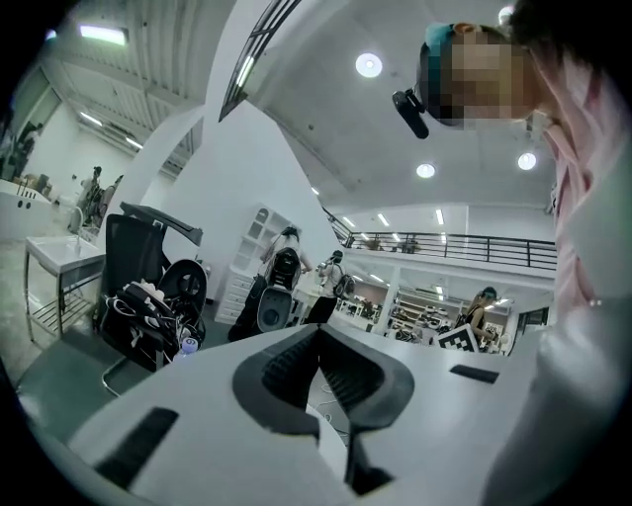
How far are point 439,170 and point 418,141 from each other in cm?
121.2

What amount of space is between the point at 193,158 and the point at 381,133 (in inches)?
195.55

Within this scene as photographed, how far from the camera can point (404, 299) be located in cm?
474.3

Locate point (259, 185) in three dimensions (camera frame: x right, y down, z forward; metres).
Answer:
(-0.986, -1.188, 2.382)

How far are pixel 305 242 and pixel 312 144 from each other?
4.51 m

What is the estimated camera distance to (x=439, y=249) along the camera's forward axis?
401.6cm

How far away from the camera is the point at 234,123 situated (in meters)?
1.93

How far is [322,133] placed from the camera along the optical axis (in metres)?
4.50

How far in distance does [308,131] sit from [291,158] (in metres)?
3.19

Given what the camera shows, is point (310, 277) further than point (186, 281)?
Yes

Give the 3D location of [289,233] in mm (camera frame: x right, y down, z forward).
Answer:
(-294, -213, 1613)

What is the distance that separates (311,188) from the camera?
3.10m

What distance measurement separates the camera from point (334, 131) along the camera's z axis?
426.8cm

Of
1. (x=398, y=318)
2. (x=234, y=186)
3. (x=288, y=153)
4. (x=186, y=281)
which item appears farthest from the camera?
(x=398, y=318)

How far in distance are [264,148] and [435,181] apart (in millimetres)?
5422

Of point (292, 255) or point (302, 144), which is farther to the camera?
point (302, 144)

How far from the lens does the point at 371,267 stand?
5382 mm

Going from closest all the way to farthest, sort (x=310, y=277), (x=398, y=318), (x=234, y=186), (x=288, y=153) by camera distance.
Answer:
1. (x=234, y=186)
2. (x=288, y=153)
3. (x=310, y=277)
4. (x=398, y=318)

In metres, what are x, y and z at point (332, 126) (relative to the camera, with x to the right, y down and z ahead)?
(0.564, -4.270, 4.073)

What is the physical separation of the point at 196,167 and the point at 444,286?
293.03 inches

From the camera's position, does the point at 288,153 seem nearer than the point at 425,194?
Yes

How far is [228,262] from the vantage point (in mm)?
2166

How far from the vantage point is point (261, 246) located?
2.37m
